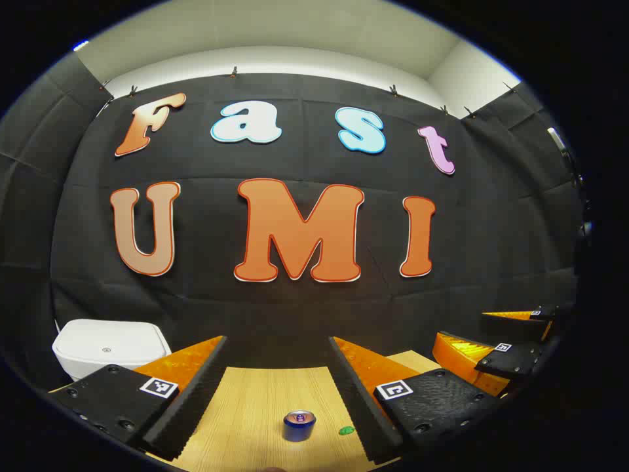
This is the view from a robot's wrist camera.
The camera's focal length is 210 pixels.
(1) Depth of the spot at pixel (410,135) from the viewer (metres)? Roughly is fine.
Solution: 0.69 metres
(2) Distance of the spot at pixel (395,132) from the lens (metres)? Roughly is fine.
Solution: 0.67 metres
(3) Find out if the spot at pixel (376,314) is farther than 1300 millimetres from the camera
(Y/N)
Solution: N
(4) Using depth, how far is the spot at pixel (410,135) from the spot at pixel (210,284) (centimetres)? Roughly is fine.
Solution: 93 centimetres
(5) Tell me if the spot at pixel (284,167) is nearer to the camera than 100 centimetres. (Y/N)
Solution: Y
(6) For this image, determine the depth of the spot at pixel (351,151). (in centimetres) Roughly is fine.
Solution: 63 centimetres
